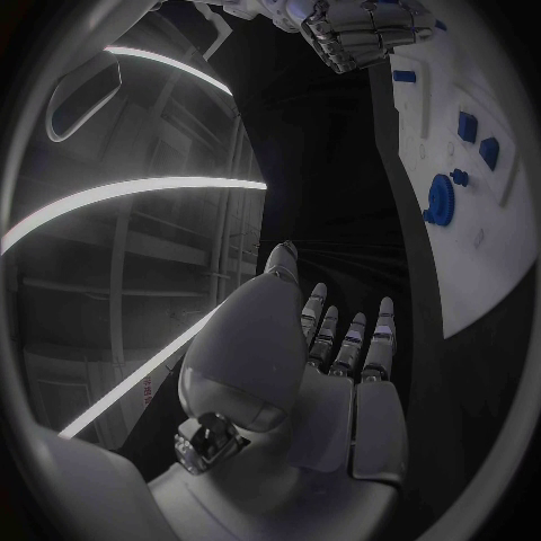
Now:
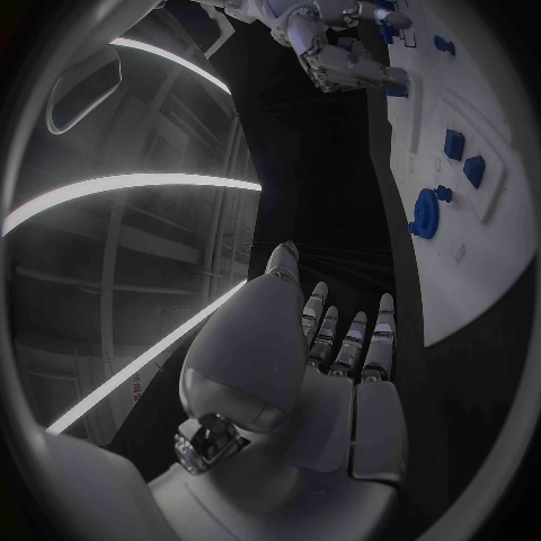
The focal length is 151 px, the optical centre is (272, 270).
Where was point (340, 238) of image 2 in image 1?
[348, 232]
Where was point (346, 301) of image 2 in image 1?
[356, 296]
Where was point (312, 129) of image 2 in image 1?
[315, 123]
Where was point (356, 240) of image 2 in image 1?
[364, 234]
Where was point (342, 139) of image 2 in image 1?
[345, 132]
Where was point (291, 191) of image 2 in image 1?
[296, 187]
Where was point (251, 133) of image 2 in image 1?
[254, 132]
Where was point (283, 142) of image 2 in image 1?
[286, 139]
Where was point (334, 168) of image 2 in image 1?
[339, 162]
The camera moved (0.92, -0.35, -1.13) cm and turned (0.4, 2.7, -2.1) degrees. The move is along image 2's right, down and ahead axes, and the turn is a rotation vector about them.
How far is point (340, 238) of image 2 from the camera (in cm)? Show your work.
Same point in image 1: (348, 232)
Lens distortion: too large to triangulate
Estimated depth: about 121.1 cm
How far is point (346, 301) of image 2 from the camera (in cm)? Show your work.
Same point in image 1: (356, 296)
Lens distortion: too large to triangulate
Estimated depth: about 95.4 cm
